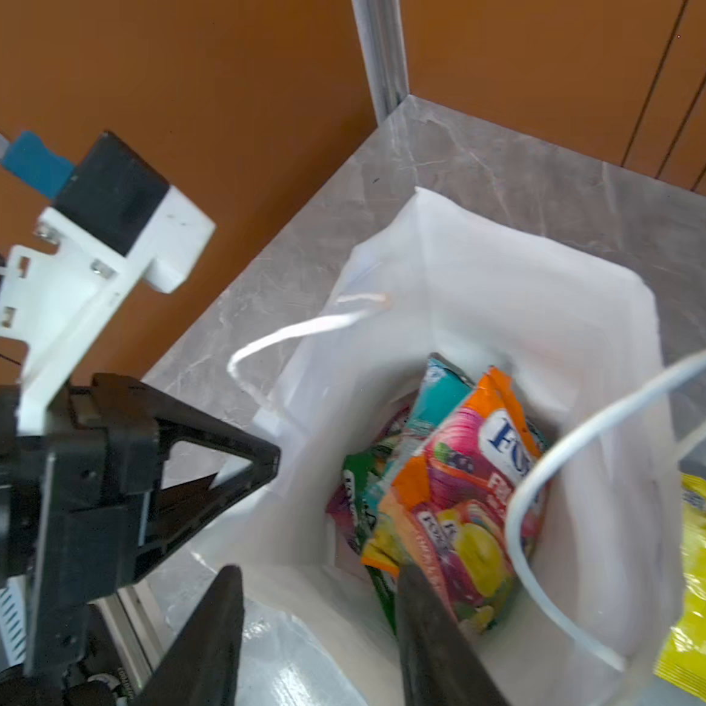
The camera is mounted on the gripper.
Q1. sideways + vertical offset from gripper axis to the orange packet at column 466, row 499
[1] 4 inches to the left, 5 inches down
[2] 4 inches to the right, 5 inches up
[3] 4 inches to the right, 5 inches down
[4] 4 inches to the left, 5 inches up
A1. 3

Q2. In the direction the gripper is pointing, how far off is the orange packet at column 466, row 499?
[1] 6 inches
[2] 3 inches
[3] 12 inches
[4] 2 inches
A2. 1

